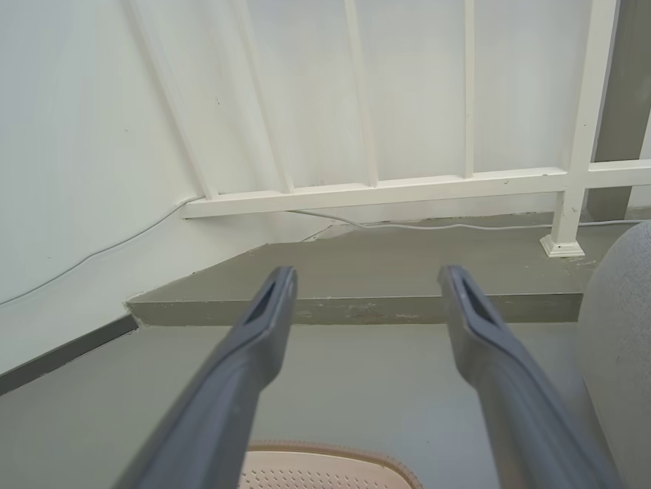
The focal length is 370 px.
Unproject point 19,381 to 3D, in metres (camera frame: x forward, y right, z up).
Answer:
(0.817, -0.667, -0.298)

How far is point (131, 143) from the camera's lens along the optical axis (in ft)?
2.538

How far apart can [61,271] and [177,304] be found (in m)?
0.238

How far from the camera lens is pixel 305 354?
2.365ft

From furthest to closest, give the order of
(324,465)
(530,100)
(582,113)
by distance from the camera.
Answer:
(530,100) > (582,113) > (324,465)

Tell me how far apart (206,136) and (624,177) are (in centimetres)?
84.6

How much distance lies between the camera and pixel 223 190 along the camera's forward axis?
89.4 cm

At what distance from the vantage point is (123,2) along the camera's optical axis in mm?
678

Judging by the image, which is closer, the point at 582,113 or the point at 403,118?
the point at 582,113

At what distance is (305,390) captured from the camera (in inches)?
25.61

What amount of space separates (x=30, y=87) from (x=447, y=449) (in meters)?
0.911

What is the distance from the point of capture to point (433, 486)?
0.468m

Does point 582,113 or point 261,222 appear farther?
point 261,222

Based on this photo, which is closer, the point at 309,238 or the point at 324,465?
the point at 324,465

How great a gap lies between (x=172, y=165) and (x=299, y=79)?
0.356 meters

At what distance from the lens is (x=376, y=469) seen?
39.3cm

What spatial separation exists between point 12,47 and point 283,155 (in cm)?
48.5

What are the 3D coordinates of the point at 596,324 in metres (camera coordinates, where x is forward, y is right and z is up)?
(0.404, 0.323, -0.096)

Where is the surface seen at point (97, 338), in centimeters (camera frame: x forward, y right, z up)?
(87.5, -52.9, -22.0)

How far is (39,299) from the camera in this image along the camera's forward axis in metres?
0.784

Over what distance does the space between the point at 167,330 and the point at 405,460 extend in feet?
2.035

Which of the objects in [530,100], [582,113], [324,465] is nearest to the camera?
[324,465]

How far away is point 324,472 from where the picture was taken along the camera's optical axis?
42.2 centimetres
